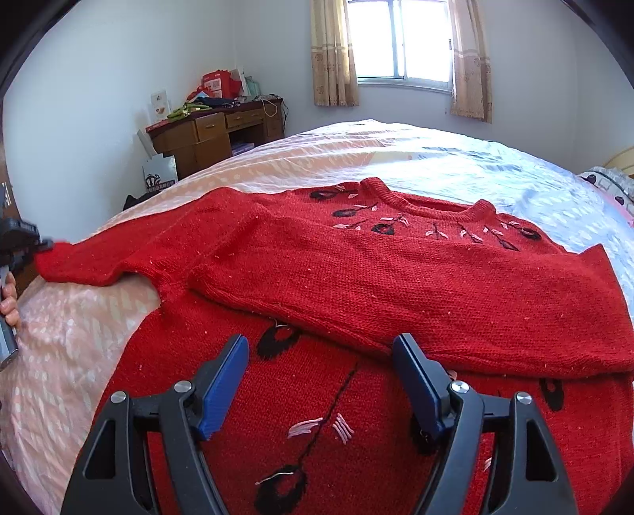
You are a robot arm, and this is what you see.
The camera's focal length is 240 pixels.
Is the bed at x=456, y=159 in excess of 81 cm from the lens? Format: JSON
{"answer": false}

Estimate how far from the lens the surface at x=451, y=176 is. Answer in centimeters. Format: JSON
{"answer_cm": 33.7}

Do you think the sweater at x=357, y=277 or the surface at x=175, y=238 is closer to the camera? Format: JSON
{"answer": "sweater at x=357, y=277"}

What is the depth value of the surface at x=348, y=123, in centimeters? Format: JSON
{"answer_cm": 109.7}

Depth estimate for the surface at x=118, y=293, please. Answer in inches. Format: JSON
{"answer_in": 6.1}

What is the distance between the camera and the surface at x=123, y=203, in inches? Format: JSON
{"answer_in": 50.5}

